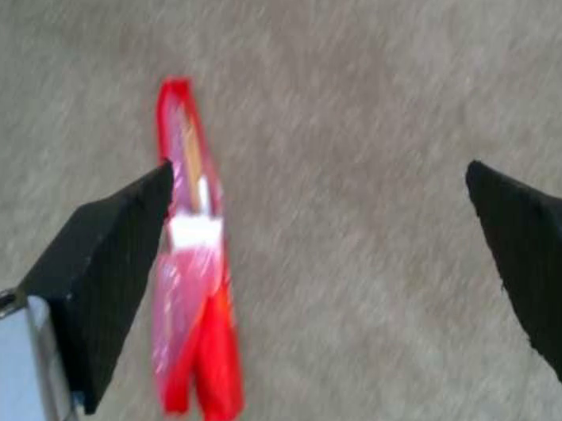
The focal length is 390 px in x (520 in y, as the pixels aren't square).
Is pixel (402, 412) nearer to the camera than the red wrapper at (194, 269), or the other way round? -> The red wrapper at (194, 269) is the nearer one.
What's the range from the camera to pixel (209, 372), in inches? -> 13.3 inches, roughly.
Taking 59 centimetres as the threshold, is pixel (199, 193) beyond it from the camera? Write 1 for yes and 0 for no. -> 0
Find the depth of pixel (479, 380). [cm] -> About 47.4 centimetres from the camera.
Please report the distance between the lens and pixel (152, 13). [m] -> Roughly 0.331 metres.
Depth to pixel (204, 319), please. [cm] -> Estimated at 33.3 centimetres.
